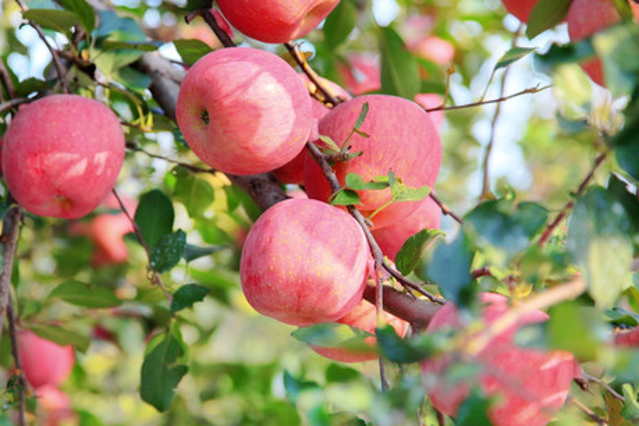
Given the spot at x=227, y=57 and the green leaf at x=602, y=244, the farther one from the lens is the spot at x=227, y=57.
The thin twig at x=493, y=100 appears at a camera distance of 77.7cm.
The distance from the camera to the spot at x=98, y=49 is 86.0cm.
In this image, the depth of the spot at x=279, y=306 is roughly 67.5cm.
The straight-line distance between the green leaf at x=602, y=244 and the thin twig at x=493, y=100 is 24.0cm.
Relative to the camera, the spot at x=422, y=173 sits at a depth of 76.1cm.
